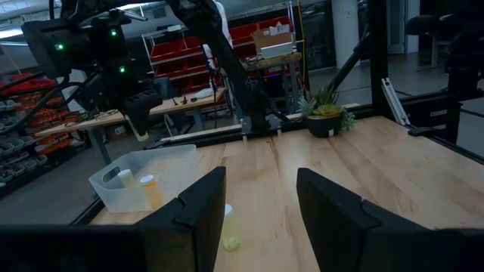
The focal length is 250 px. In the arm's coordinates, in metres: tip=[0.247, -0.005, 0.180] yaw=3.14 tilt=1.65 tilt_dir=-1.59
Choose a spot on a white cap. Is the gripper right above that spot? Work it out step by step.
White cap: pixel (147, 180)
Spot straight below the gripper: below the image
Offset right in the image ~ -0.220 m
Offset up in the image ~ 0.325 m
Image right, in the arm's axes = (cos(yaw), sin(yaw)) = (cos(3.14), sin(3.14)) = (-1.000, 0.002)
Image up, in the arm's axes = (-sin(yaw), cos(yaw)) = (-0.002, -1.000)
Move = offset right * image right + offset up * image up = -0.220 * (-1.000, 0.002) + 0.325 * (-0.002, -1.000) = (0.219, -0.325) m
Goal = tip + move = (0.247, -0.005) + (0.219, -0.325) = (0.466, -0.330) m
Distance to move = sqrt(0.219**2 + (-0.325)**2) = 0.392 m
Lined up (within 0.02 m)? 0.392 >= 0.02, so no
